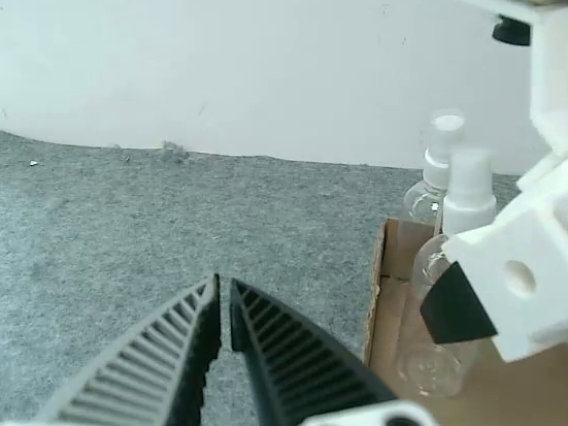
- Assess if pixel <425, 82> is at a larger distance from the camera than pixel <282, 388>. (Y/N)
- Y.
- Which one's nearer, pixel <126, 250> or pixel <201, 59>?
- Pixel <126, 250>.
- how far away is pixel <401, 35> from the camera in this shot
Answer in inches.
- 19.9 in.
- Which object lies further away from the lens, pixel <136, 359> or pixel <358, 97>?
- Pixel <358, 97>.
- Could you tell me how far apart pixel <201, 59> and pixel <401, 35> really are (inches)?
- 9.3 in.
